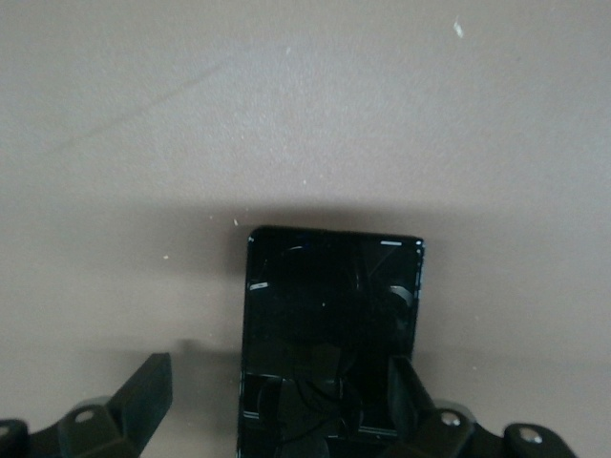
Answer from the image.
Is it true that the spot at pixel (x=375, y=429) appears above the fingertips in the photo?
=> no
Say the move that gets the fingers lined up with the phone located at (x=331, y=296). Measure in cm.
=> 2.0 to the right, 3.5 up
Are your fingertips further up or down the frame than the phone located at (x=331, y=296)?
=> down
